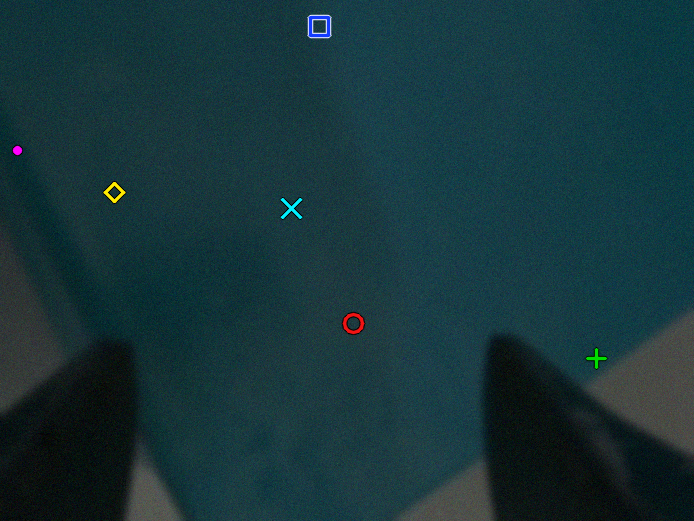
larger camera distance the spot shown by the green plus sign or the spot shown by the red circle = spot shown by the green plus sign
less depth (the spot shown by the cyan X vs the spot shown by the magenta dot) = spot shown by the magenta dot
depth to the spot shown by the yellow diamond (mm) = 154
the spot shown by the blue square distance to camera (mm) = 167
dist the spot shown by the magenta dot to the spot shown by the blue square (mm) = 54
